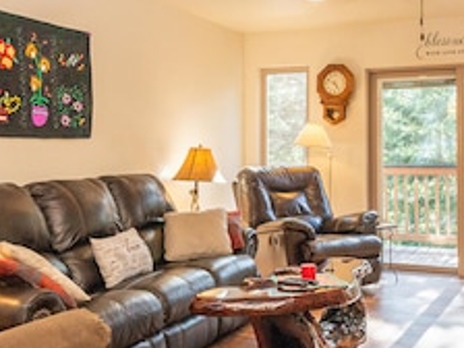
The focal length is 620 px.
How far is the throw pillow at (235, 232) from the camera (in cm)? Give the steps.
Endpoints: (231, 210), (241, 252)
Physical size ≈ 30.4 cm
Size in the image = sqrt((241 - 231)^2 + (252 - 210)^2) = 43 px
Distance from the camera = focal length * physical size / size in the image = 620 * 30.4 / 43 = 438.3 cm
